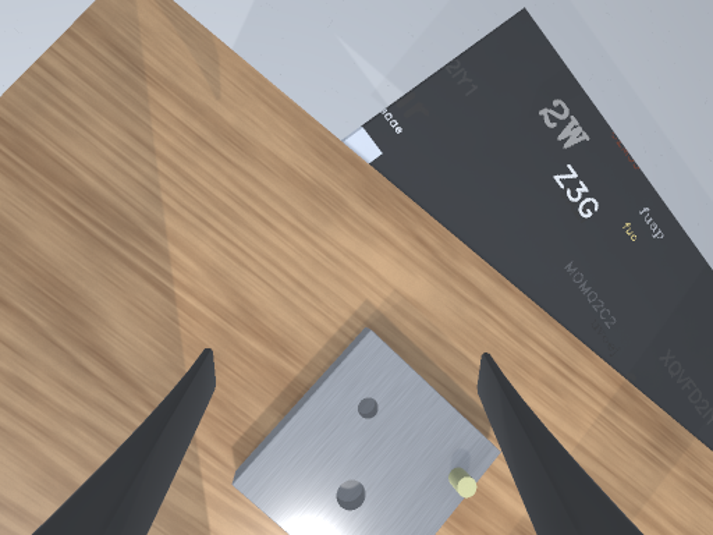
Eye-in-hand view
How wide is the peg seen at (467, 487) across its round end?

12 mm

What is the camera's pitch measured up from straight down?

9°

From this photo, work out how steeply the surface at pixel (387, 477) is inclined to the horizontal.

0°

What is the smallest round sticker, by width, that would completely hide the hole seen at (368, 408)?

12 mm

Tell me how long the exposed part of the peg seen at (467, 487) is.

14 mm

